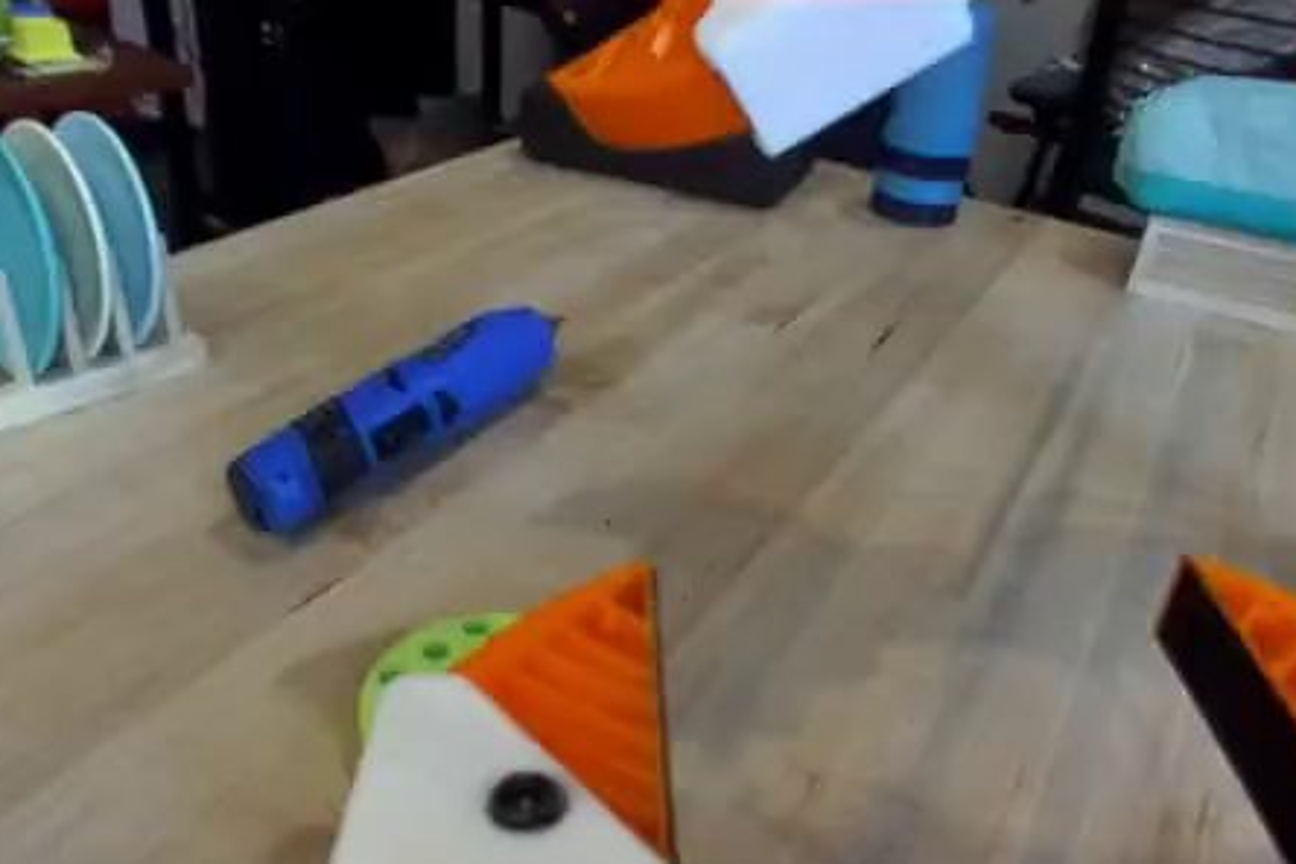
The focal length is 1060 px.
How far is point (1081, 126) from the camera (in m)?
1.710
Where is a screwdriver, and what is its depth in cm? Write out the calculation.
Location: (395, 424)
Endpoints: (373, 374), (423, 457)
Span in pixels = √((423 − 373)² + (457 − 374)²) = 97 px
Actual span ≈ 4.4 cm
Distance from the camera = focal length × actual span ÷ span in pixels = 1060 × 4.4 ÷ 97 = 48.1 cm
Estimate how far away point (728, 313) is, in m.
0.694
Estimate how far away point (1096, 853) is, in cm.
36.0
